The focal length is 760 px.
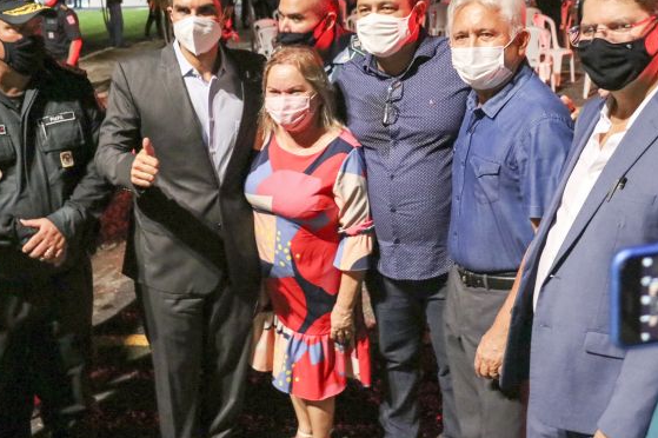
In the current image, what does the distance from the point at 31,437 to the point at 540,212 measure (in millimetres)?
2554

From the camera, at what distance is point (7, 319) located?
301cm

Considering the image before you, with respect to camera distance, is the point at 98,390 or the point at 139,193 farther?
the point at 98,390

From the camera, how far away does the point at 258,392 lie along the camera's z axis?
4.14 meters

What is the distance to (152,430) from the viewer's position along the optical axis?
3.80m

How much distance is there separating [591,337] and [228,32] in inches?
96.6

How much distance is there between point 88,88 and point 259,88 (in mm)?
745

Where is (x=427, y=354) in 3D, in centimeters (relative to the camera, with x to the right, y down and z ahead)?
(59, 82, 461)

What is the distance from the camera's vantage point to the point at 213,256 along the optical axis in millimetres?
3094

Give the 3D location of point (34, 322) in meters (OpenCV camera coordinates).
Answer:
(-1.22, 0.43, 3.09)

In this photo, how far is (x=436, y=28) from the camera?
12855 mm

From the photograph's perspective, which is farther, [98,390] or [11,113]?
[98,390]

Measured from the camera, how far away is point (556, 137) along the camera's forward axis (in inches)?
94.9

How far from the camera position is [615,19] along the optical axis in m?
2.10

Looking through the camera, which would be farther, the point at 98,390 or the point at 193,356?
the point at 98,390

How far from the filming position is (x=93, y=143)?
3144mm

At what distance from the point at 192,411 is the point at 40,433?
999 millimetres

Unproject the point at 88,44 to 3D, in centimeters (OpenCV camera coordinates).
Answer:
(-683, -498, 2124)

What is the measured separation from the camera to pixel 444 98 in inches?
114

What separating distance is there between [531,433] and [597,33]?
1.17 m

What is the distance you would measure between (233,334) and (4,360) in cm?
95
